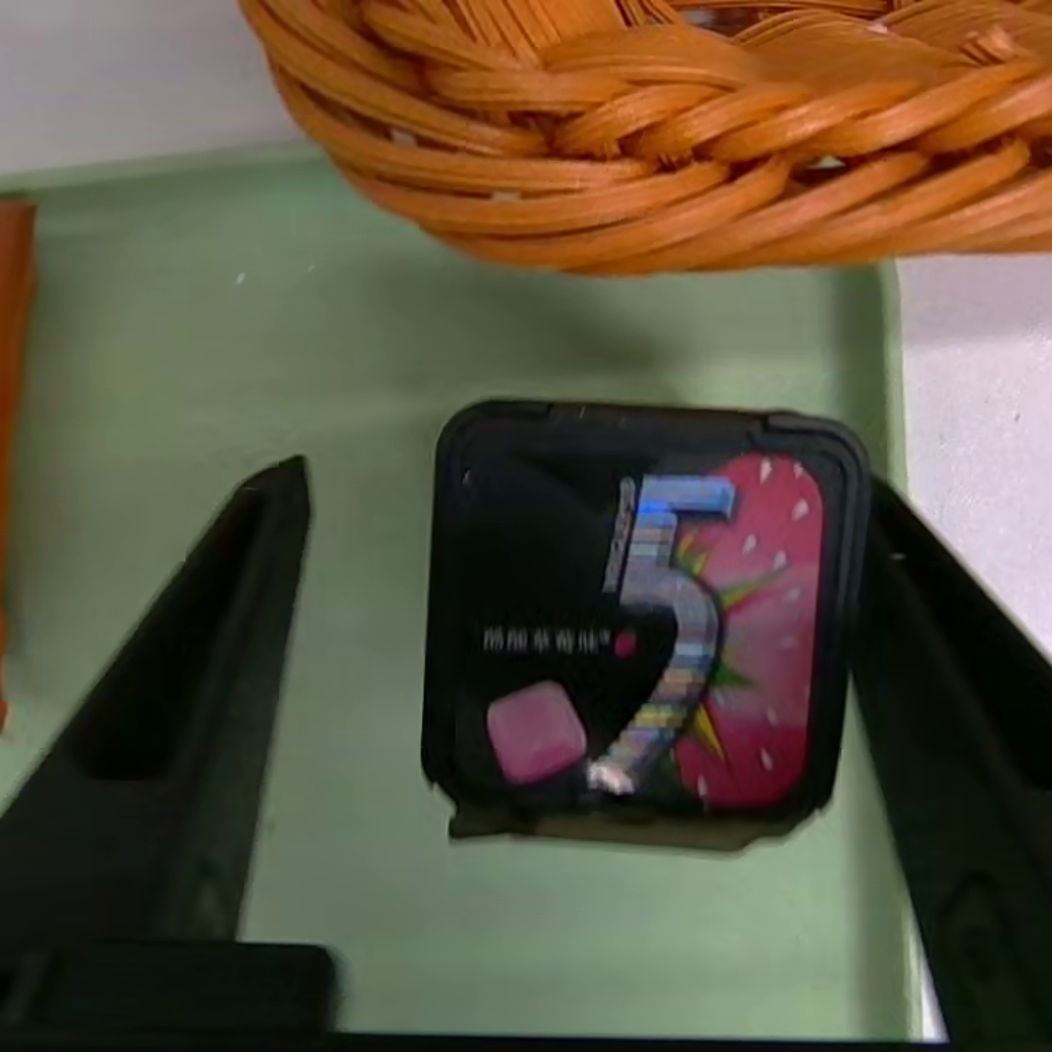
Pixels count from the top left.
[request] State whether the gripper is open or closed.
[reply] The gripper is open.
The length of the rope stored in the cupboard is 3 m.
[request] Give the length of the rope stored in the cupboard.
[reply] 3 m.
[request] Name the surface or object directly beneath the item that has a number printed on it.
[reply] A green tray.
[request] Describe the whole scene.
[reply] A black, rounded-square container with a large shiny 5, a pink square and red strawberry artwork sits between two dark gripper fingers. Below it is a green tray on a pale surface. Part of an orange-brown woven basket shows at the top, and an orange-brown object is cut off at the left edge.
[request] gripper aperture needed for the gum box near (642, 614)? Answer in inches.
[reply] 1.6 in
